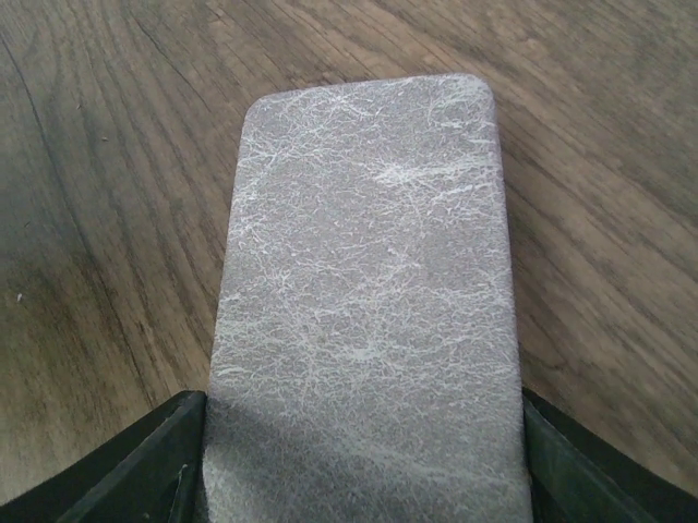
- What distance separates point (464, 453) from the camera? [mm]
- approximately 77 millimeters
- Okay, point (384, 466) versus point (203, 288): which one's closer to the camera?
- point (384, 466)
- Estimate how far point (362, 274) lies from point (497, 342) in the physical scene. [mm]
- approximately 31 millimeters
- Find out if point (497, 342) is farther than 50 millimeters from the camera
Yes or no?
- yes
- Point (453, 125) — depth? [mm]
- approximately 100 millimeters
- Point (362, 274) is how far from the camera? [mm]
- approximately 92 millimeters
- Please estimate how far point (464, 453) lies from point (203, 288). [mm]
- approximately 96 millimeters
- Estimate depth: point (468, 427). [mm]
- approximately 78 millimeters
